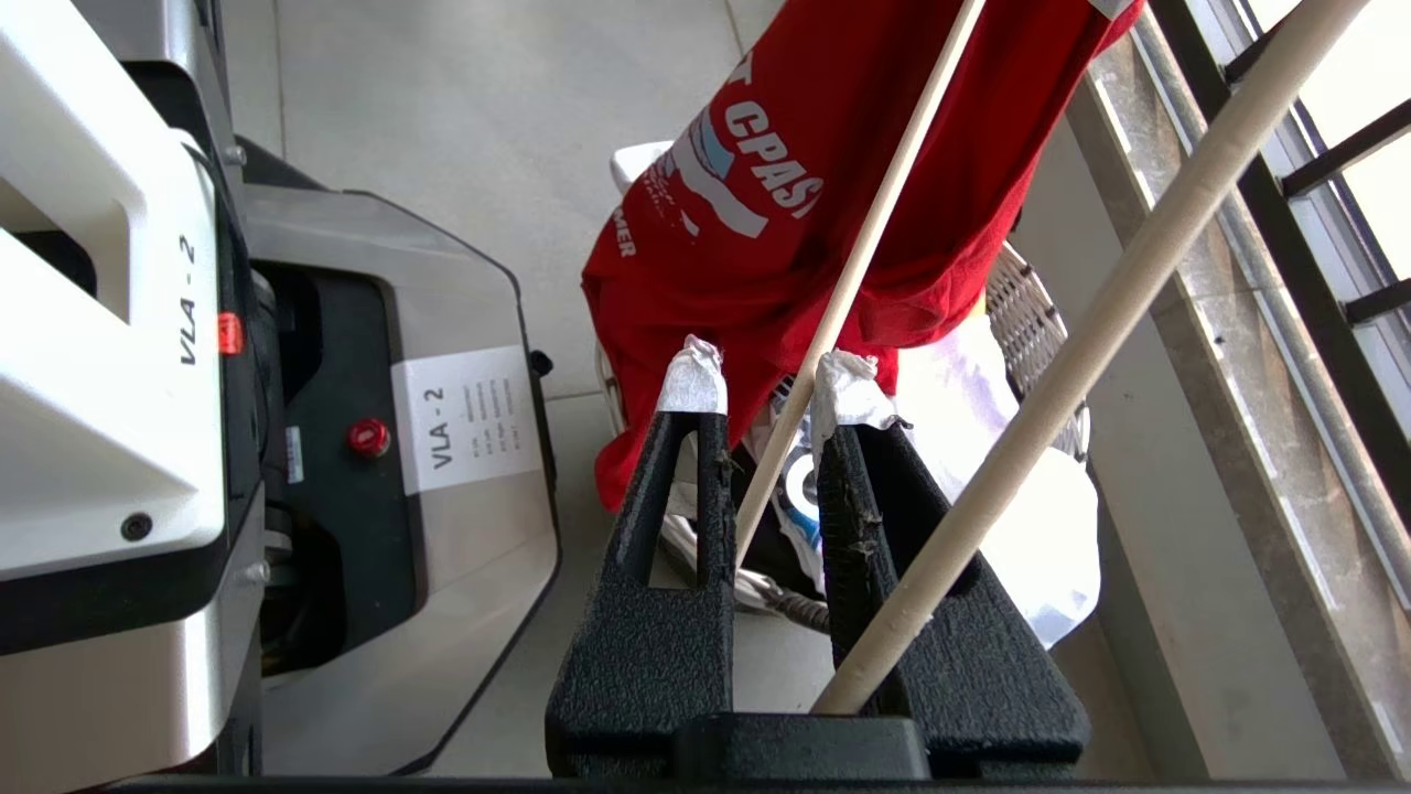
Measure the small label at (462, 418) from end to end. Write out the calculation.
Actual span ≈ 9.9 cm
Edge pixels: (397, 429), (532, 408)
Span in pixels = √((532 - 397)² + (429 - 408)²) = 137 px
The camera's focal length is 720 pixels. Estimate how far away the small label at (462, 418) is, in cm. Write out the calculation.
Depth = focal length × actual span / span in pixels = 720 × 9.9 / 137 = 52.0 cm
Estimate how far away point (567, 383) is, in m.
0.829
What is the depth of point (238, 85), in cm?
88.7
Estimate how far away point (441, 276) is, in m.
0.574
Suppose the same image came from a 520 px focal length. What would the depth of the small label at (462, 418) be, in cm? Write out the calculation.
Depth = focal length × actual span / span in pixels = 520 × 9.9 / 137 = 37.6 cm
